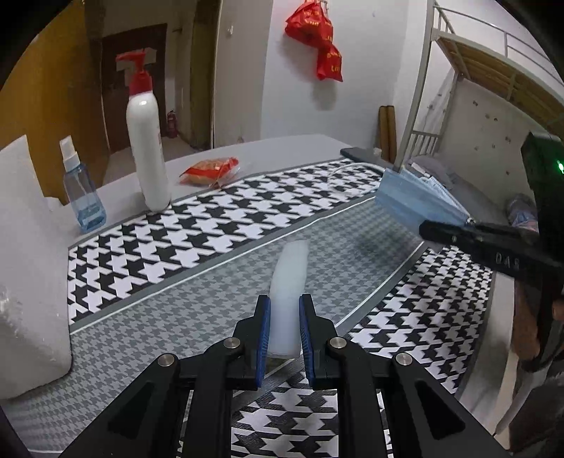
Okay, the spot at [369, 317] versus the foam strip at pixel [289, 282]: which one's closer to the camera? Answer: I'd say the foam strip at pixel [289, 282].
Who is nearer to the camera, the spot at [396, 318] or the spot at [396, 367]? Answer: I'd say the spot at [396, 367].
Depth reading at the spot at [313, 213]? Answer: Somewhere near 262 millimeters.
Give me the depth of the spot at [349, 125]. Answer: I'd estimate 1629 millimeters.
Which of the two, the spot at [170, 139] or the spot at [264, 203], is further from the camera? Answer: The spot at [170, 139], I'd say.
